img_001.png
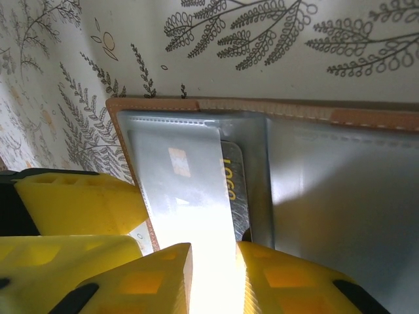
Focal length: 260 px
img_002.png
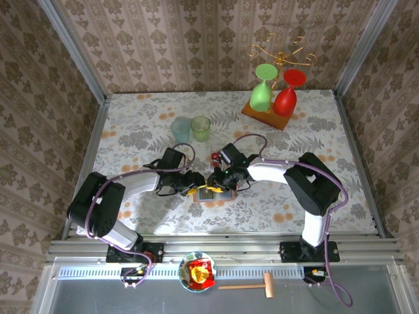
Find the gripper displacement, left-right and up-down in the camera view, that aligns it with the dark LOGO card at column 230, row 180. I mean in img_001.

right 0.5 cm and up 3.1 cm

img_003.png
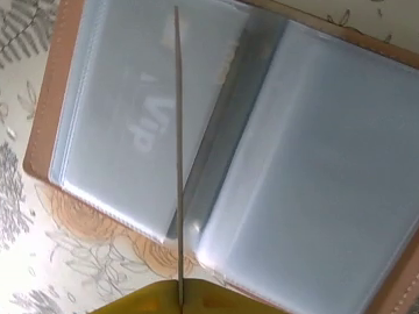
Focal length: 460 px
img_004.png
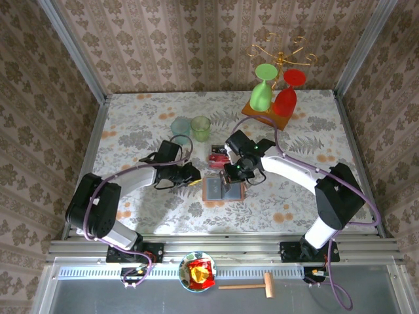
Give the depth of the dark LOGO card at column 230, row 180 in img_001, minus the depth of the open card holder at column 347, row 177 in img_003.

-6.4 cm

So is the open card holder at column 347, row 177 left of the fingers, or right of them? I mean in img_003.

right

